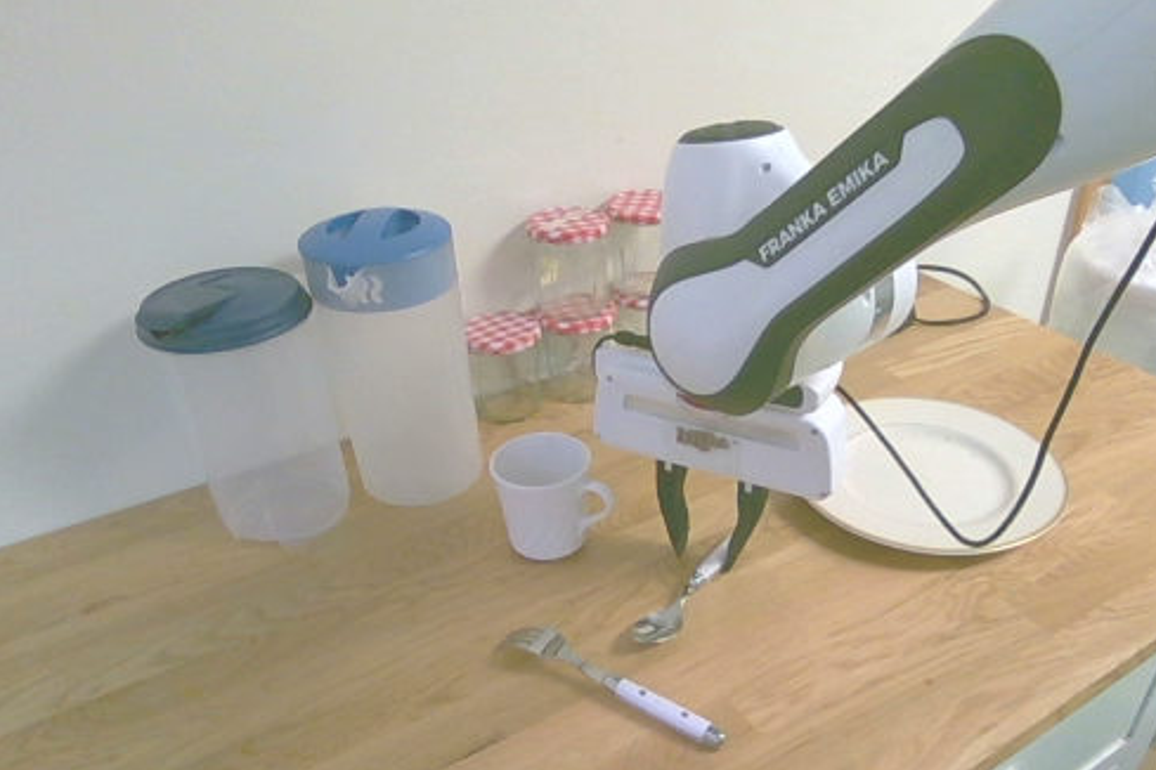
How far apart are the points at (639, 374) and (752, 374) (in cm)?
21.6
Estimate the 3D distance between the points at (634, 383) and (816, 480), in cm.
15.5
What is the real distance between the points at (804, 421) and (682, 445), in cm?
10.9
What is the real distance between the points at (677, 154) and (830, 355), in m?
0.168
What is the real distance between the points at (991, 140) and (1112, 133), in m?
0.048
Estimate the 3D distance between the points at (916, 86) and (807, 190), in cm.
6.5
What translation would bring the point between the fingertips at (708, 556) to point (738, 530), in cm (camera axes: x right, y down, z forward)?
2.2, -2.3, -4.5
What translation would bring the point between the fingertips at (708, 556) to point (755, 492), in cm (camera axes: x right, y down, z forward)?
3.2, -5.3, -7.3
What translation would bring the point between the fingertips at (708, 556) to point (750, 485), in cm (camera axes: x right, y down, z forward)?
2.9, -5.8, -7.4
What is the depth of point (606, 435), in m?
0.743
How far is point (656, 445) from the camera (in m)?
0.725
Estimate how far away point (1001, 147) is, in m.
0.375
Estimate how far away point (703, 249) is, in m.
0.490
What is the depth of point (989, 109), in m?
0.372
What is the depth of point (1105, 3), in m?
0.354
